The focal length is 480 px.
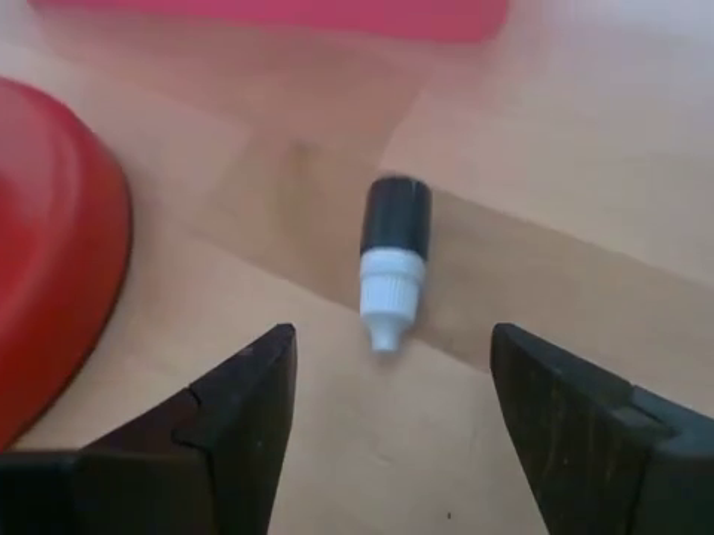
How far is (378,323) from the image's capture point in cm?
12.2

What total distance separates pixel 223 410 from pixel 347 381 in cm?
6.9

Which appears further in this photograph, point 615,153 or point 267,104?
point 267,104

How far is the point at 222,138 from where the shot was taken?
181 mm

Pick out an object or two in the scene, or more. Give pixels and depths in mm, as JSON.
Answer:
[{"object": "dark bottle", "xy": [393, 263], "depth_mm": 124}]

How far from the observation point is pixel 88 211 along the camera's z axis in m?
0.15

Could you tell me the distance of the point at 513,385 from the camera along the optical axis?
97 millimetres

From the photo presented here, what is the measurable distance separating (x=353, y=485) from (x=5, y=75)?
0.798 feet

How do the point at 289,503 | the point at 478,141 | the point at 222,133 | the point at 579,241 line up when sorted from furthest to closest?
the point at 222,133
the point at 478,141
the point at 579,241
the point at 289,503

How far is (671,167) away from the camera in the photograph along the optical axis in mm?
143

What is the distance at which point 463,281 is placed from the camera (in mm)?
137

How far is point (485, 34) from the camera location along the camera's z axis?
18.3cm

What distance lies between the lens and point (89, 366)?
5.67 inches

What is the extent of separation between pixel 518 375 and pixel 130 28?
0.763ft

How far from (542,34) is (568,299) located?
0.11 metres

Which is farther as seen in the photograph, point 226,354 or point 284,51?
point 284,51

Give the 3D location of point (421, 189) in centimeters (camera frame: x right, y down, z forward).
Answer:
(1.8, -2.2, 13.6)

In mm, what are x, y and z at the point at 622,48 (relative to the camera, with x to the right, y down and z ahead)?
(94, -78, 169)
